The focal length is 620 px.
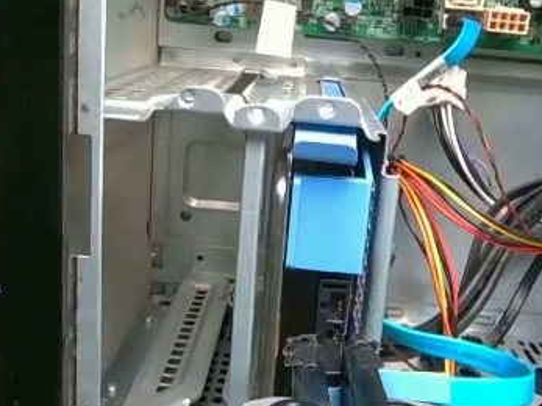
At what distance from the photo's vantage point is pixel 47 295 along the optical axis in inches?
6.32

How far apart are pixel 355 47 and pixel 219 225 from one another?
11.8cm

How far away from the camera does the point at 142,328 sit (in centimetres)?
28.7

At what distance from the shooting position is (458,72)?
11.49 inches

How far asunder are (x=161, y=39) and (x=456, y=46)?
14.2 cm

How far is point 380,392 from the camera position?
12.7 cm

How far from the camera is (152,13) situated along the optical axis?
0.28m

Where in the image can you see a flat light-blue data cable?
[484, 392]

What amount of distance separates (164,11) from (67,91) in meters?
0.16

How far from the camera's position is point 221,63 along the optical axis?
305 millimetres

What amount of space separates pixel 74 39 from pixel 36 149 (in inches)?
1.10

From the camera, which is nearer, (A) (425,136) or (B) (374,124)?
(B) (374,124)

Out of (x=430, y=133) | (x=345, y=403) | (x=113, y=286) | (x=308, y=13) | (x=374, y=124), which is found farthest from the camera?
(x=430, y=133)

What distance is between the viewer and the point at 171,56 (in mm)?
304

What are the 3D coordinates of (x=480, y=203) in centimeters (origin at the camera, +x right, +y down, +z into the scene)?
(10.8, 0.0, 31.7)

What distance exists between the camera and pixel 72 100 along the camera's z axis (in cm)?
15.0

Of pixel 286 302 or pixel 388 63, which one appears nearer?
pixel 286 302

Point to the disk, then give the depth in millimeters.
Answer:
(330, 228), 168 millimeters

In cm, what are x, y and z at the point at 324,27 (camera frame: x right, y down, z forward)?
(2.5, -8.3, 28.6)
